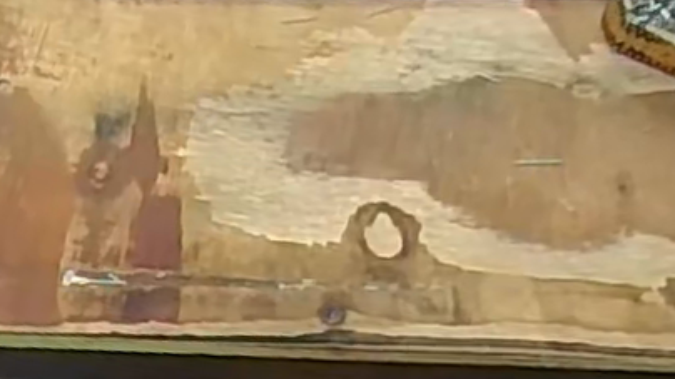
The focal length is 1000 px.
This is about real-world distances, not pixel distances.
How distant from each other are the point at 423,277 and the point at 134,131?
124mm

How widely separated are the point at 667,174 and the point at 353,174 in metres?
0.118

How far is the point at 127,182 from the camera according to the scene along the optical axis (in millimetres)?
368

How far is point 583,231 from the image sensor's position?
37.1cm

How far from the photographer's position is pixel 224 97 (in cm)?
39.2

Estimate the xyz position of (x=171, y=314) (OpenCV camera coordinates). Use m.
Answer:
(-0.058, 0.044, 0.343)

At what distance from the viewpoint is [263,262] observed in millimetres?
354

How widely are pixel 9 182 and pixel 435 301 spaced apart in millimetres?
163

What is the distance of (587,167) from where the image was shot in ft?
1.270

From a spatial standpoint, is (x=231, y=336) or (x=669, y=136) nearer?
(x=231, y=336)

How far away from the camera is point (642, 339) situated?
1.145ft

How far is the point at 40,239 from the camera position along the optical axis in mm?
352

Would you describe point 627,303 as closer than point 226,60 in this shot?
Yes

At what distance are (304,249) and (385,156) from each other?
5.3 cm

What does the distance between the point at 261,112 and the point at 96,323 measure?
10.7 cm

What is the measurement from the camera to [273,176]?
0.375 meters

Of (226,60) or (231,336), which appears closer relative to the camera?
(231,336)

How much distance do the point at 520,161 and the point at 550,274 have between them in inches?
1.96

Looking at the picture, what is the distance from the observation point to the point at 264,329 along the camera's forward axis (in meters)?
0.344

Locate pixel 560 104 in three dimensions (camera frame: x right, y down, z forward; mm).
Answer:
(87, -34, 402)

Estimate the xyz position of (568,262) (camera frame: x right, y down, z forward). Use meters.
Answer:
(0.082, 0.026, 0.363)
